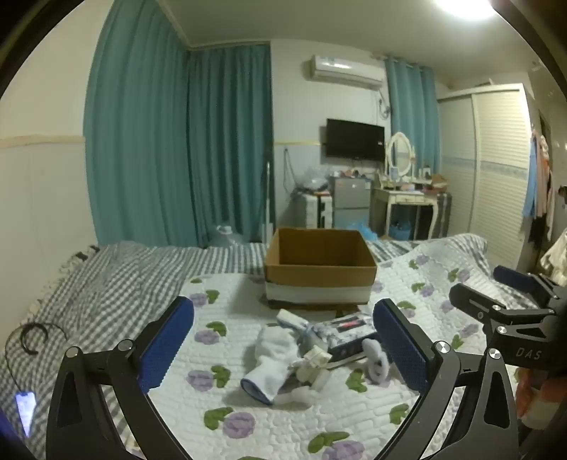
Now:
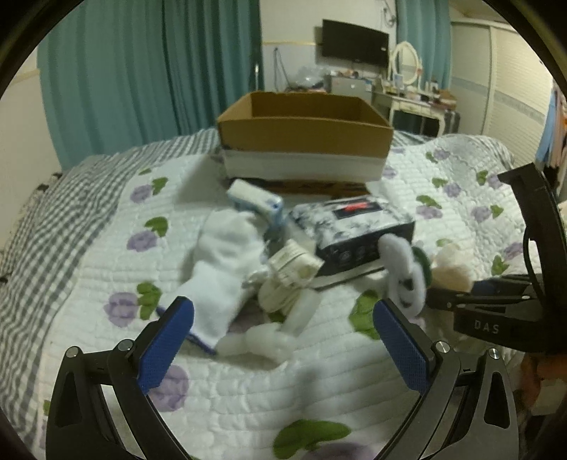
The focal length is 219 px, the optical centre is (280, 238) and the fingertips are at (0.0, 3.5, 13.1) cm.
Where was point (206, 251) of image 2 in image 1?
[266, 350]
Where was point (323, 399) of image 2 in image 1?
[335, 421]
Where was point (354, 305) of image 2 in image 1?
[349, 376]
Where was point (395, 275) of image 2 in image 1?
[372, 359]
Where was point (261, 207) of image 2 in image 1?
[297, 326]
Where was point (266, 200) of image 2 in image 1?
[300, 322]
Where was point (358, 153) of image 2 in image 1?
[354, 285]
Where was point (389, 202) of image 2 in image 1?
[370, 318]
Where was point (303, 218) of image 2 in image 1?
[320, 332]
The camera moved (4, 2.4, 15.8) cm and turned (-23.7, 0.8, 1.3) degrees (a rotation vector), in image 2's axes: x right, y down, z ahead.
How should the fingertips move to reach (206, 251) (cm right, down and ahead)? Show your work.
In image 1: (266, 350)
Lens distortion: small
Without the rotation = (266, 350) rotated by (23.7, -0.8, -1.3) degrees = (266, 251)
Shift in x = 266 − 206 = 60 px
Pixels from centre = 266 − 280 = -14 px
Depth = (focal length × move right − pixels from centre × move ahead) / shift = (219 × 4 − (-14) × 15.8) / 60 = (876 − (-221.2)) / 60 = 1097.2 / 60 = 18.3 cm
Right of the camera ≈ -6.5 cm
Down from the camera ≈ 1.2 cm
From the fingertips = (right, down, depth) − fingertips = (-6.5, 1.2, 18.3) − (0.0, 3.5, 13.1) = (-6.5, -2.3, 5.2) cm
Between the fingers? no
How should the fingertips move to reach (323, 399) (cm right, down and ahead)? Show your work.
In image 1: (335, 421)
Lens distortion: too large to triangulate
Depth ≈ 11.4 cm
Right of the camera ≈ 2.8 cm
Down from the camera ≈ 10.7 cm
From the fingertips = (right, down, depth) − fingertips = (2.8, 10.7, 11.4) − (0.0, 3.5, 13.1) = (2.8, 7.2, -1.7) cm
Between the fingers? no
